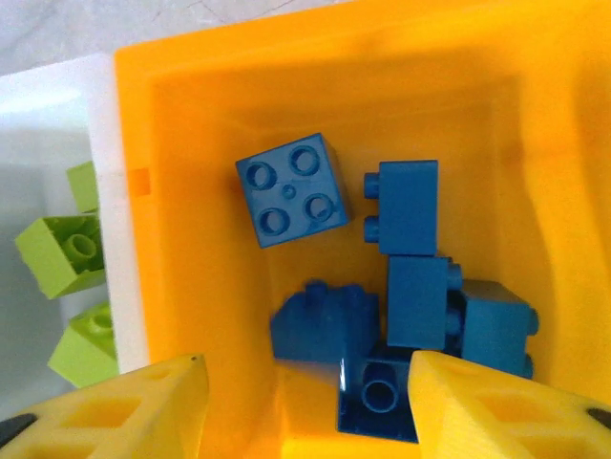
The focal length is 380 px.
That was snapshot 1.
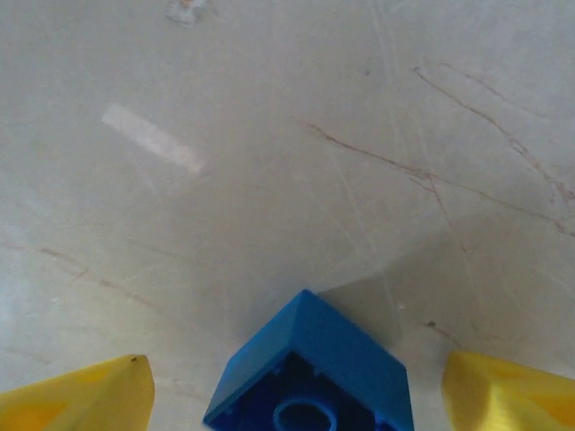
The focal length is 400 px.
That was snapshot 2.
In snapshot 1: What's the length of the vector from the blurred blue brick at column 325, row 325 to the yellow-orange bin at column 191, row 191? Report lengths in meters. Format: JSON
{"value_m": 0.066}
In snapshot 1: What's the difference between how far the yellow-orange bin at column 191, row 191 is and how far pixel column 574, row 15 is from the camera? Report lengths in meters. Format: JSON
{"value_m": 0.030}
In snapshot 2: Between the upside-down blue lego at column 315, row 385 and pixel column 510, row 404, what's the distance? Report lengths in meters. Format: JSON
{"value_m": 0.036}
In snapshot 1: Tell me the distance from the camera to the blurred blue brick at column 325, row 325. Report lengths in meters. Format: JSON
{"value_m": 0.135}
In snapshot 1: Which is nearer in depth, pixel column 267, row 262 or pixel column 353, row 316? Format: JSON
{"value": "pixel column 353, row 316"}
